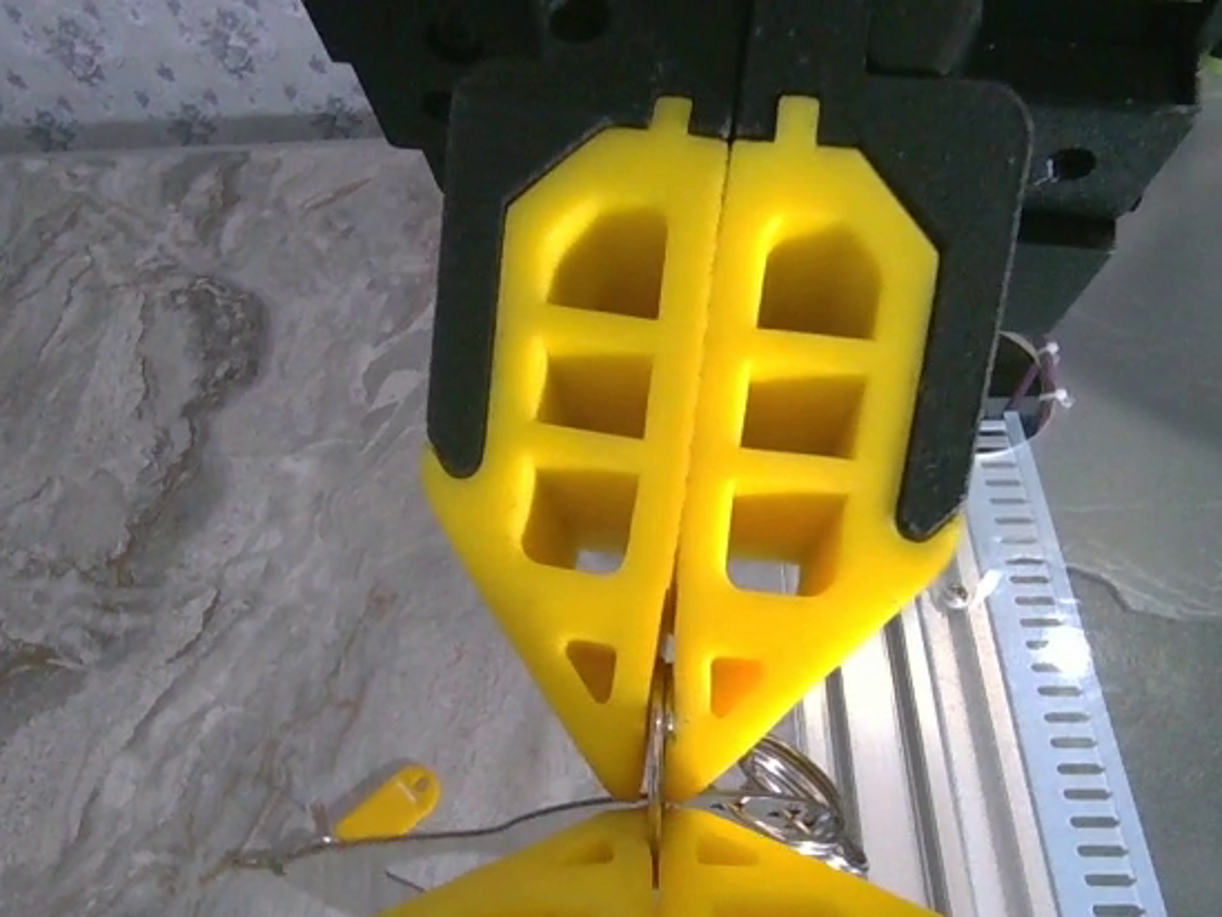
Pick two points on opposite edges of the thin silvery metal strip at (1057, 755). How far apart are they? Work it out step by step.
Physical span ≈ 4.0 cm
Edges: (1025, 765), (1115, 739)
Span in pixels = sqrt((1115 - 1025)^2 + (765 - 739)^2) = 94 px
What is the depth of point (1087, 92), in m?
0.10
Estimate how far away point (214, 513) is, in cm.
44.0
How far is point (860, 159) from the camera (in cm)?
7.6
